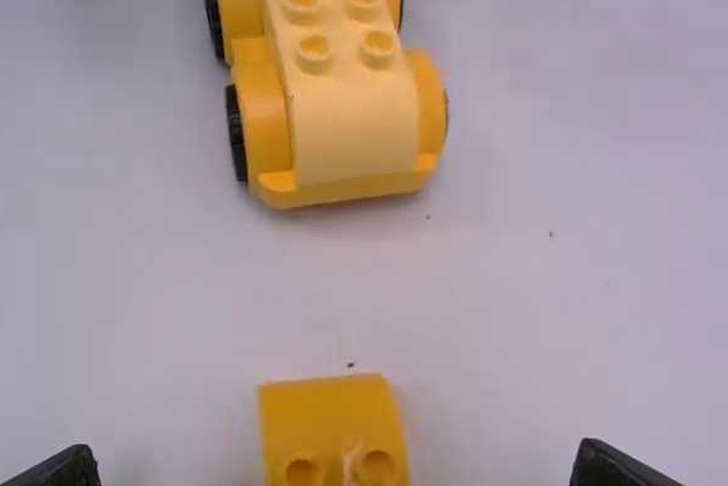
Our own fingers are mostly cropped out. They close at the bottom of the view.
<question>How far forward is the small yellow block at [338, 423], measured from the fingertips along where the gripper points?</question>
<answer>1.1 cm</answer>
